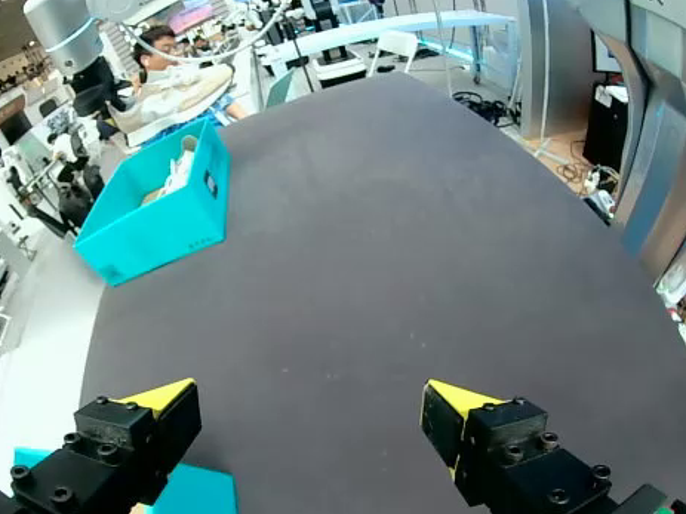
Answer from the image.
### I need the actual distance from the surface at (369, 480) to the surface at (415, 416), not the on-screen one. I need it in metres. A rough figure will do.
A string stretched from the surface at (369, 480) to the surface at (415, 416) would measure 0.08m.

### I need the actual distance from the surface at (344, 494) to the surface at (402, 391), not the on-screen one. I need it in metres. A rough figure will do.
A string stretched from the surface at (344, 494) to the surface at (402, 391) would measure 0.13m.

### I need the actual distance from the surface at (191, 110) to the surface at (208, 406), not the on-screen one. I need it in metres. A rough figure will do.
A string stretched from the surface at (191, 110) to the surface at (208, 406) would measure 0.53m.

### Judging by depth only, is the surface at (344, 494) nearer to the viewer than the surface at (208, 406)? Reply YES or NO.
YES.

### Estimate the camera's range to the surface at (191, 110). I need it in metres. A rough figure will do.
The distance from the camera to the surface at (191, 110) is 0.52m.

### What is the depth value of the surface at (433, 495)? I need it in metres. A rough figure will do.
Looking through the camera, the surface at (433, 495) is about 0.24m away.

